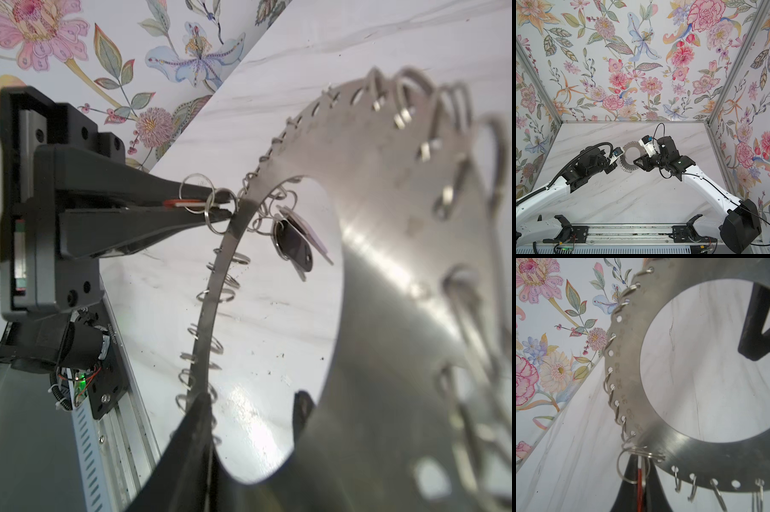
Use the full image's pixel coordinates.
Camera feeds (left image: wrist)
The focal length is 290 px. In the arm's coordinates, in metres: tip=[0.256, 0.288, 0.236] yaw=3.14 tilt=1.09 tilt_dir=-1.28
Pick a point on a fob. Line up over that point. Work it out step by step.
Fob: pixel (177, 204)
Spot straight below the gripper: (363, 417)
Error right in the image: about -0.031 m
Error up in the image: about 0.082 m
Image right, in the arm's axes = (cos(yaw), sin(yaw)) = (cos(3.14), sin(3.14)) = (-1.000, 0.002)
Image up, in the arm's axes = (-sin(yaw), cos(yaw)) = (-0.002, -1.000)
Move = error right * image right + error up * image up = -0.031 * (-1.000, 0.002) + 0.082 * (-0.002, -1.000) = (0.031, -0.082) m
Target = tip + move = (0.256, 0.288) + (0.031, -0.082) = (0.287, 0.206) m
Distance to move = sqrt(0.031^2 + (-0.082)^2) = 0.088 m
Lined up already (within 0.02 m)? 0.088 >= 0.02, so no
